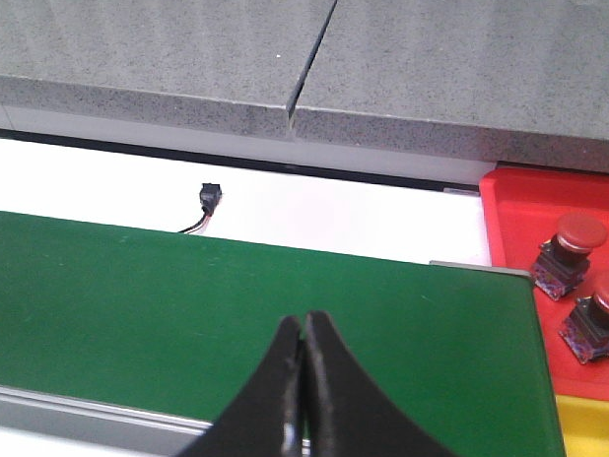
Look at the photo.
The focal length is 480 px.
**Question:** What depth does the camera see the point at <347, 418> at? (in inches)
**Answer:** 2.8

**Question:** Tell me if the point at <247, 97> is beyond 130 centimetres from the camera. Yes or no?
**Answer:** No.

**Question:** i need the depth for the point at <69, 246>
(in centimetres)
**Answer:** 39.2

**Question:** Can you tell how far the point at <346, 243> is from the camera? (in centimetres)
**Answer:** 49.2

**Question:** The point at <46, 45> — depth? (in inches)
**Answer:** 23.2

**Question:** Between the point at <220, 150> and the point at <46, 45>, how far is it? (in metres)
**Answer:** 0.250

